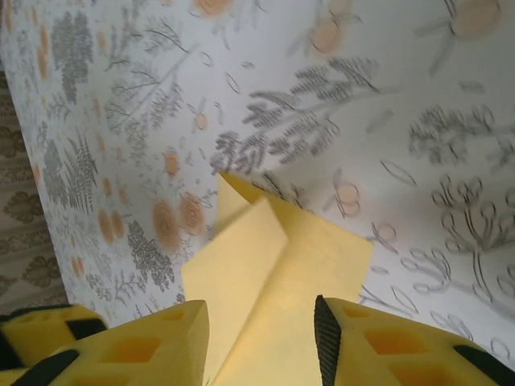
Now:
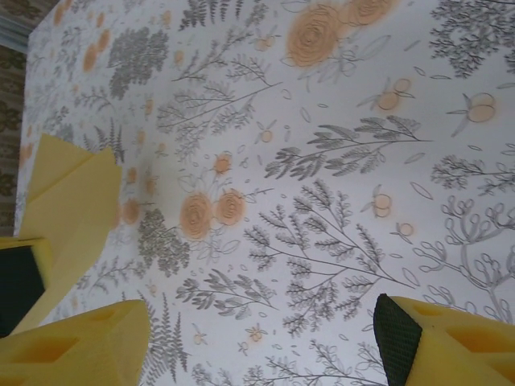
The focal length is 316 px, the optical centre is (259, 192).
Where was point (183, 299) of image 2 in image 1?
hidden
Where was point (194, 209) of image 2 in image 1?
[162, 219]
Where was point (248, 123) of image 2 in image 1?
[180, 108]
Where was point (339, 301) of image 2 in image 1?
hidden
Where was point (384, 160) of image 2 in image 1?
[338, 131]
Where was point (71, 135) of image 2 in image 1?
[56, 150]
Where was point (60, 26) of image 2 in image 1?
[13, 34]
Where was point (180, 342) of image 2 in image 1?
hidden
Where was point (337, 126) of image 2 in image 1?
[270, 91]
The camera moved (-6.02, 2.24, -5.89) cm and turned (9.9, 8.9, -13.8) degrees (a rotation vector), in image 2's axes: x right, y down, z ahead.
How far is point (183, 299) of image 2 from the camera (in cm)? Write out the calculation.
Match in image 1: hidden, so can't triangulate
Estimated depth ≈ 28.0 cm
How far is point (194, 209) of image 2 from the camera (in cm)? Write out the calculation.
Match in image 1: (162, 219)
Lens distortion: small
Without the rotation = (162, 219) rotated by (-9.9, -8.9, 13.8) degrees = (91, 246)
Disparity in x = 91 − 194 = -103 px
Pixels from centre = 91 − 259 = -168 px
Depth = (focal length × move right − pixels from centre × move ahead) / disparity = (316 × (-6.02) − (-168) × (-5.89)) / (-103) = (-1902.32 − 989.52) / (-103) = -2891.84 / (-103) = 28.1 cm
